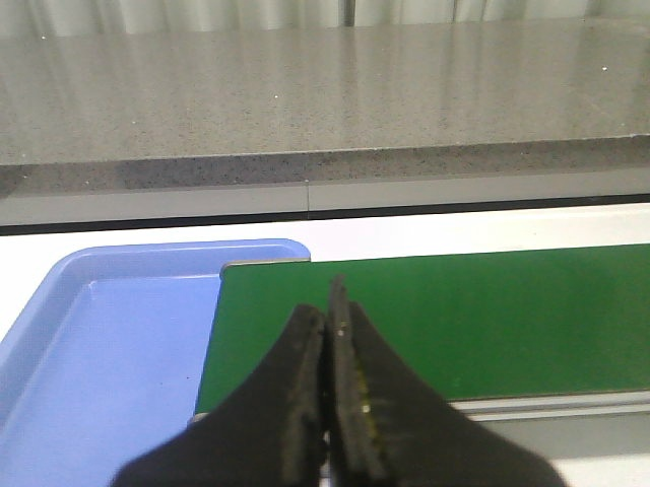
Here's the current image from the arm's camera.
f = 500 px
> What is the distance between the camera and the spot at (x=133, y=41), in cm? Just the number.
104
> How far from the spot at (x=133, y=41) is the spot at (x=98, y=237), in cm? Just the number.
60
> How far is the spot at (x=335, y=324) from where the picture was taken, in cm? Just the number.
11
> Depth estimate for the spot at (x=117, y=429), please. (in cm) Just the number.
38
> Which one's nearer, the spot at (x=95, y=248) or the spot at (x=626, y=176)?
spot at (x=95, y=248)
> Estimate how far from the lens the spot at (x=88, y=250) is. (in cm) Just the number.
53
